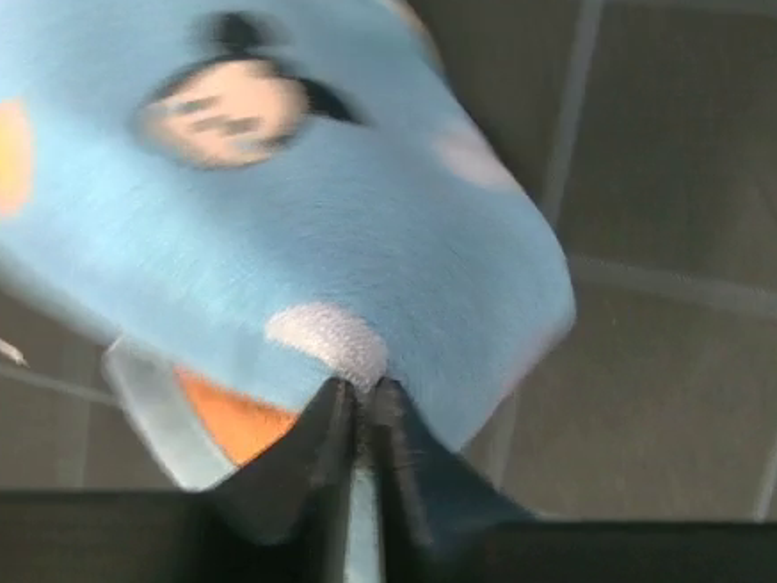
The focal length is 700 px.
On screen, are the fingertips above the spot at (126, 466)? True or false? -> True.
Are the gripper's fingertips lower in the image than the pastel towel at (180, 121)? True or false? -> True.
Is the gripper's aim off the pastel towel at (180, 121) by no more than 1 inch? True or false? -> False.
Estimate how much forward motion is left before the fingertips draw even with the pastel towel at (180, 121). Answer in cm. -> 7.0
